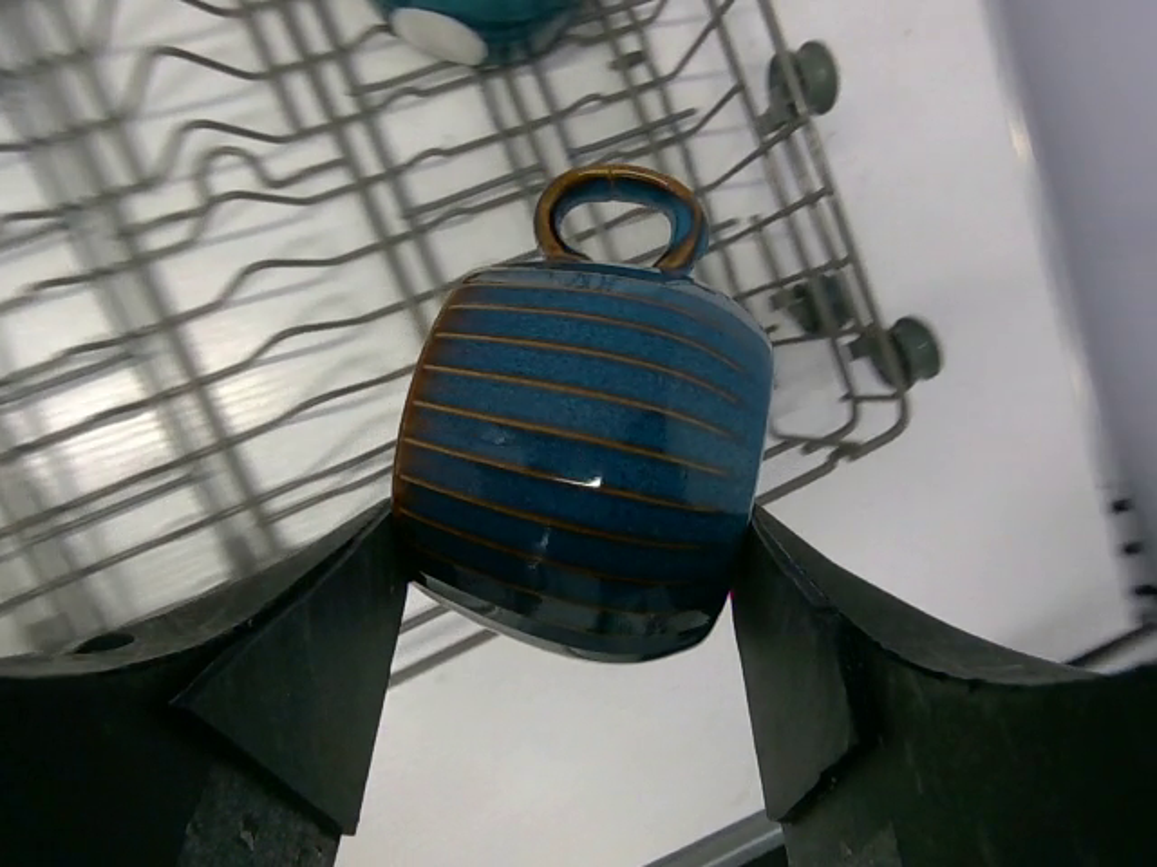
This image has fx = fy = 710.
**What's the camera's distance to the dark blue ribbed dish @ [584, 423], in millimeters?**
Looks like 114 mm.

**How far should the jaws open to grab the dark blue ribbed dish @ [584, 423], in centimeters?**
Around 6.4 cm across.

